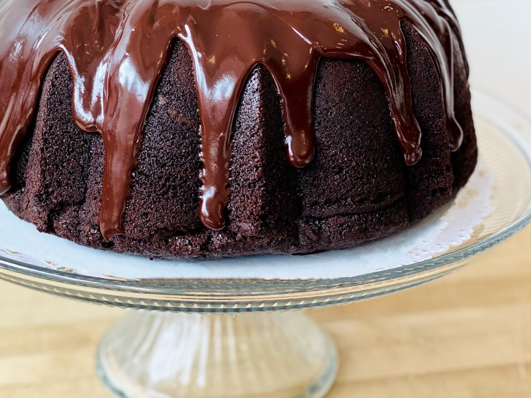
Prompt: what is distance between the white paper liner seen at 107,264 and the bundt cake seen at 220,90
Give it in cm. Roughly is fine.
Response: around 9 cm

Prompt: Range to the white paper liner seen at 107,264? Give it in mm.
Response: around 533 mm

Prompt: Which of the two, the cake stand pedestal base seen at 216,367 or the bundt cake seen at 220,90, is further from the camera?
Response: the cake stand pedestal base

